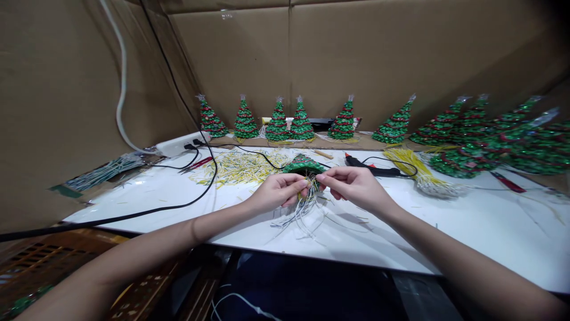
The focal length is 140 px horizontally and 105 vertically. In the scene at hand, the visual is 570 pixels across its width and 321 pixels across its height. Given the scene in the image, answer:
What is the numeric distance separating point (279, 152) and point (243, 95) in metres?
0.289

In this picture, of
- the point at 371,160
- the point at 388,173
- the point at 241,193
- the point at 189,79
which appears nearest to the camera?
the point at 241,193

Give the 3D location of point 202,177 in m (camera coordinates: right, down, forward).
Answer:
(-0.217, 0.058, 0.374)

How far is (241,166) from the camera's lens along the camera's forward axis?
40.0cm

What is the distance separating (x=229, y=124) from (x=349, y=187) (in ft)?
2.014

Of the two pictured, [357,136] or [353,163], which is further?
[357,136]

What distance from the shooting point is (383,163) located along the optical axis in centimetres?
41.3

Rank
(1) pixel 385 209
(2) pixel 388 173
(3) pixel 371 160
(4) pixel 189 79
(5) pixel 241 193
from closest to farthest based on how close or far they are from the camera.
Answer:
1. (1) pixel 385 209
2. (5) pixel 241 193
3. (2) pixel 388 173
4. (3) pixel 371 160
5. (4) pixel 189 79

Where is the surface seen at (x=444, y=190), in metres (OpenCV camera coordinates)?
(0.324, 0.079, 0.280)

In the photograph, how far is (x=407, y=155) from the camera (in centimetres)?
41.8

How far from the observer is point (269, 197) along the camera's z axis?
0.213 meters

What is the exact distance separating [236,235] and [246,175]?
0.577ft

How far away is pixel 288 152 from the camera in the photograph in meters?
0.485

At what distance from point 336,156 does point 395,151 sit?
18.5cm

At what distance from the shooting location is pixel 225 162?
0.431 metres

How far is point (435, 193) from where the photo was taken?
0.288 m

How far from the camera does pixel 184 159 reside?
0.459 m

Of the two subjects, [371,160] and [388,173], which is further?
[371,160]

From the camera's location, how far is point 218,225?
207 millimetres

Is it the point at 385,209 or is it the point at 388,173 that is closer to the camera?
the point at 385,209

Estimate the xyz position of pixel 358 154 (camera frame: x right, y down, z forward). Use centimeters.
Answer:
(24.7, -2.9, 46.2)

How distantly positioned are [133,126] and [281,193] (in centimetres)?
45.5

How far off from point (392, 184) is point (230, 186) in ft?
1.305
